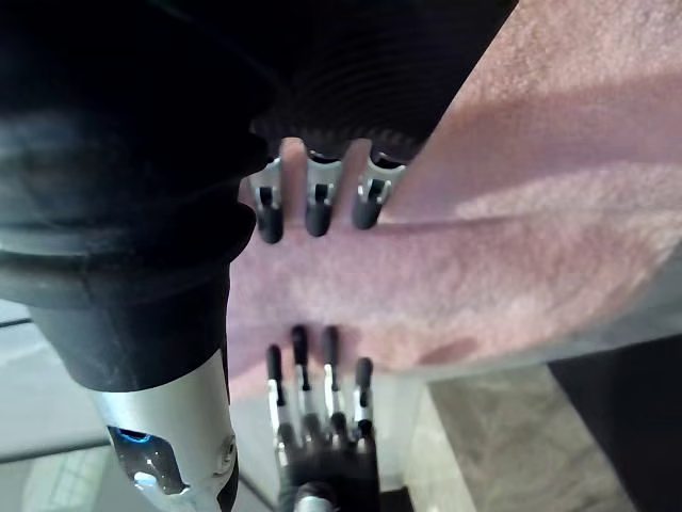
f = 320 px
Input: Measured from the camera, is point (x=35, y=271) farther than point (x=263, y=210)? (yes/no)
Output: no
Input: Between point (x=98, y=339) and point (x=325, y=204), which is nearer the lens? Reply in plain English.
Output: Point (x=98, y=339), it seems.
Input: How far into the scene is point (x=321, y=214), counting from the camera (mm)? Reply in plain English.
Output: The depth is 187mm.
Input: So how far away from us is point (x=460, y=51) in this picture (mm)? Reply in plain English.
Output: I'd estimate 61mm.
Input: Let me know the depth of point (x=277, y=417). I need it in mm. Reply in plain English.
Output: About 281mm.
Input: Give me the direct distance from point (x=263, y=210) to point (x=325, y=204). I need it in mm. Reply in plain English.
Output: roughly 34mm
